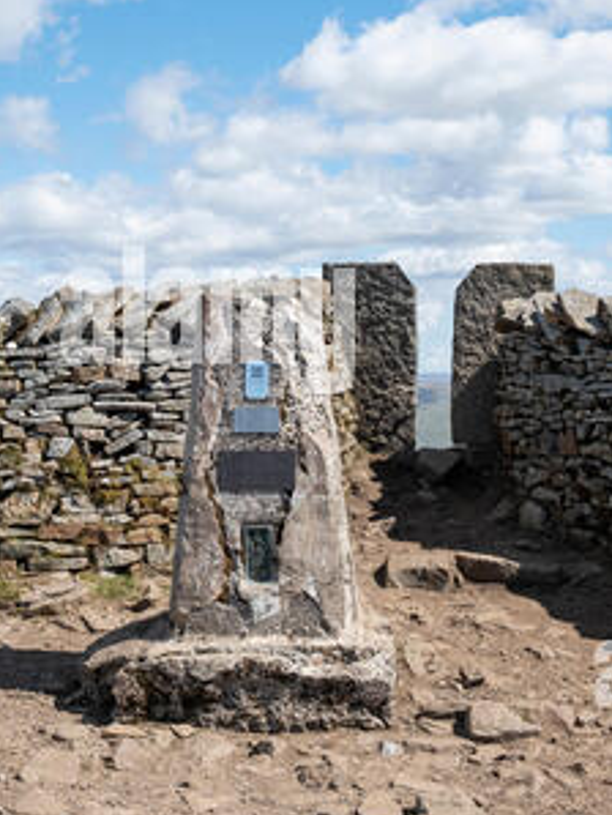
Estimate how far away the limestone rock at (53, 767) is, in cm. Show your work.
Edges: (20, 771), (80, 771)
Real size ≈ 31.9 cm
Apparent size = 80 - 20 = 60 px
Focal length ≈ 1020 px
Depth = focal length × real size / apparent size = 1020 × 31.9 / 60 = 542.3 cm
